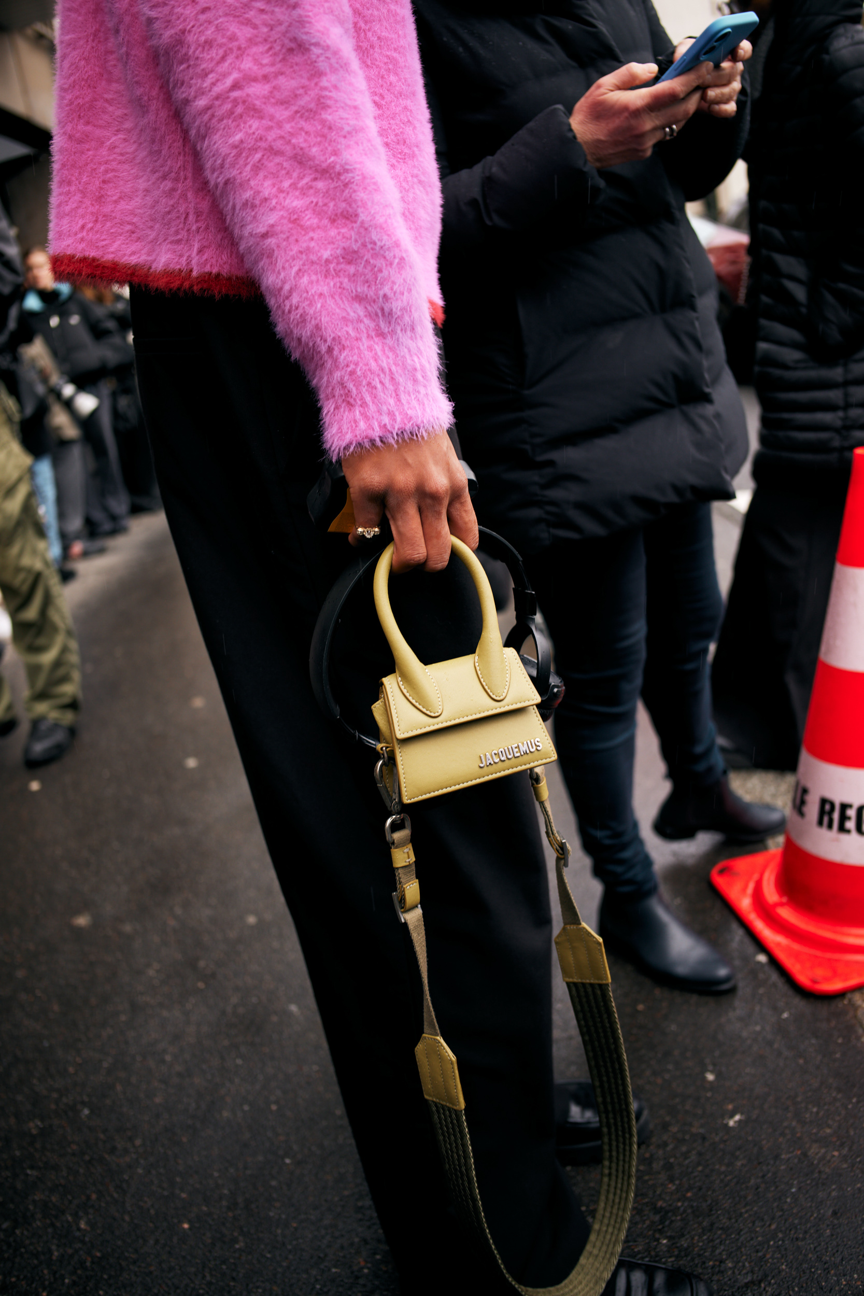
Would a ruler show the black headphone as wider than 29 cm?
No
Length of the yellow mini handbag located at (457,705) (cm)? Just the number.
17.8
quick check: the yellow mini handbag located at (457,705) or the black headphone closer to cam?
yellow mini handbag
